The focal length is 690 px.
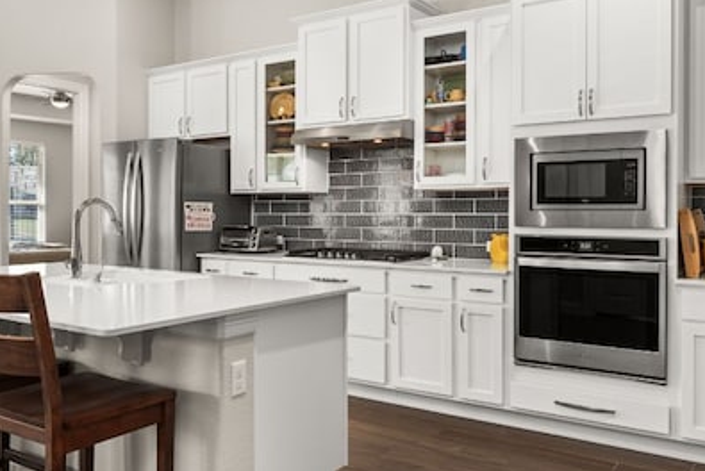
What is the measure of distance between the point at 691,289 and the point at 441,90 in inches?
76.6

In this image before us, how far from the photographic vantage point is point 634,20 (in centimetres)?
347

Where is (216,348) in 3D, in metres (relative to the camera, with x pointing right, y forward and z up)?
(-0.45, 2.31, -0.38)

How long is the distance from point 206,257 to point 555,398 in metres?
2.73

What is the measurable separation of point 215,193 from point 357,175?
3.81 ft

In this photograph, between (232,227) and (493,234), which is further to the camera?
(232,227)

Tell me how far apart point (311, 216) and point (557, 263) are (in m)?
2.29

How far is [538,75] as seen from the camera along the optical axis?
3772 millimetres

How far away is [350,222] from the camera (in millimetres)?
5234

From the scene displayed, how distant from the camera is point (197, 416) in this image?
2364 millimetres

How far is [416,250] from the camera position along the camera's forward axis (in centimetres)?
490

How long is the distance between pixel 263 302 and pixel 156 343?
422mm

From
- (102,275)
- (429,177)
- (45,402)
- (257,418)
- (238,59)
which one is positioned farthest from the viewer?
(238,59)

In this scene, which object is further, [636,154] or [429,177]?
[429,177]

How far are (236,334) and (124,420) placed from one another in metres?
0.44

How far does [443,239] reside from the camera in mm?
4777

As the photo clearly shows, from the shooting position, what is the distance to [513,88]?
386 centimetres

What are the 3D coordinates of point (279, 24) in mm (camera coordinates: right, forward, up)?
(-603, 5619, 1740)

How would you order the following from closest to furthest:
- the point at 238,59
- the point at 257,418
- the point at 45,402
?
the point at 45,402 < the point at 257,418 < the point at 238,59

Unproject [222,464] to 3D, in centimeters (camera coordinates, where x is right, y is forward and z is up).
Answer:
(-44, 234, -77)

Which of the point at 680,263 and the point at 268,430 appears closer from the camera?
the point at 268,430

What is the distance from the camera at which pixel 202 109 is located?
564 centimetres

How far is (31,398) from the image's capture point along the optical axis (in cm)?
217
